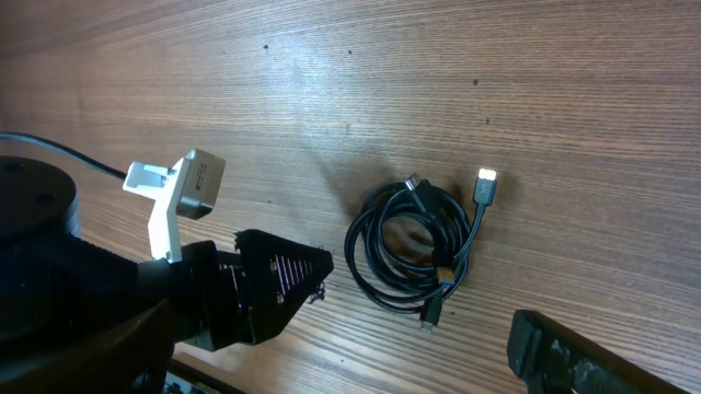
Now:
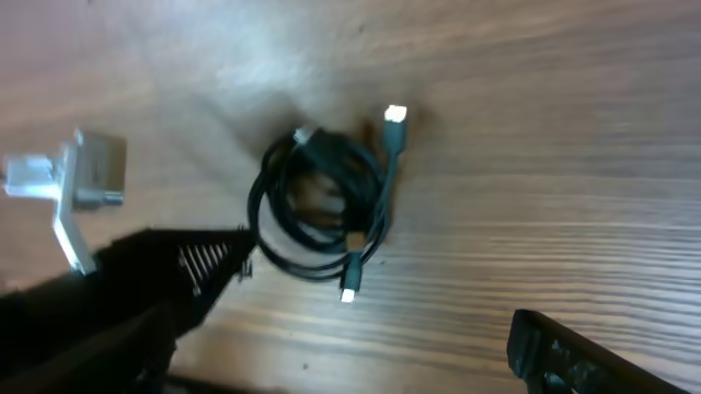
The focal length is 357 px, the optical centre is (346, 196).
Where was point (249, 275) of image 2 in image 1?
[321, 296]
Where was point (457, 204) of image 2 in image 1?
[534, 276]
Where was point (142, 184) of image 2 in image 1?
[250, 195]
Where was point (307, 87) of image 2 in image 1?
[426, 152]
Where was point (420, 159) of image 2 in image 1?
[511, 231]
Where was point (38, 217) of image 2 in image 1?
[140, 200]
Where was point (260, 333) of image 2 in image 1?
[311, 353]
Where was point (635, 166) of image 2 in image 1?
out of view
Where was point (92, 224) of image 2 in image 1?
[187, 218]
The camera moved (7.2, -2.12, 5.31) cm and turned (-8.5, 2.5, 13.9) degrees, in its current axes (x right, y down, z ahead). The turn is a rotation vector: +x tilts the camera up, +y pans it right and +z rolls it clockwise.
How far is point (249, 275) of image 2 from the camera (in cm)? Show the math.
In image 1: (321, 296)
Lens distortion: small
Without the rotation = (321, 296) rotated by (8.5, -2.5, -13.9) degrees = (324, 246)
Shift in x = 324 − 249 = 75 px
Pixels from centre = 324 − 346 = -22 px
Depth = (focal length × move right − pixels from centre × move ahead) ÷ shift = (357 × 7.2 − (-22) × 5.31) ÷ 75 = (2570.4 − (-116.82)) ÷ 75 = 2687.22 ÷ 75 = 35.8 cm
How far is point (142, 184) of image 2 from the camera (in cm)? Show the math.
In image 1: (250, 195)
Lens distortion: small
Without the rotation = (250, 195) rotated by (8.5, -2.5, -13.9) degrees = (229, 167)
Shift in x = 229 − 142 = 87 px
Pixels from centre = 229 − 346 = -117 px
Depth = (focal length × move right − pixels from centre × move ahead) ÷ shift = (357 × 7.2 − (-117) × 5.31) ÷ 87 = (2570.4 − (-621.27)) ÷ 87 = 3191.67 ÷ 87 = 36.7 cm
